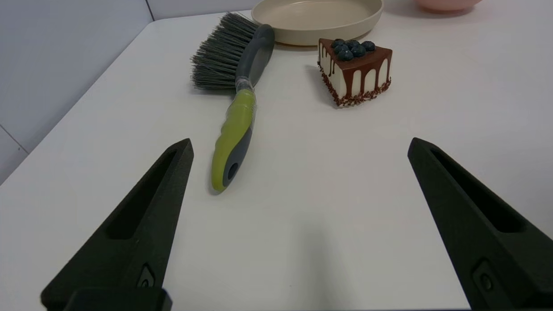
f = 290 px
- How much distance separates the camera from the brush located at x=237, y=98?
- Roughly 28.7 cm from the viewpoint.
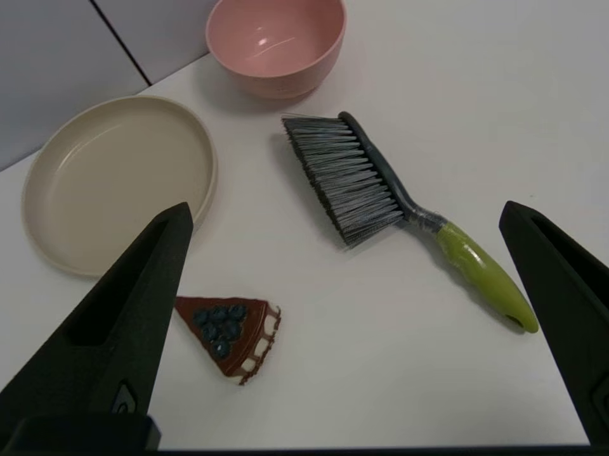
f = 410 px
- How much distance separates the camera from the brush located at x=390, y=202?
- Roughly 37.8 cm from the viewpoint.
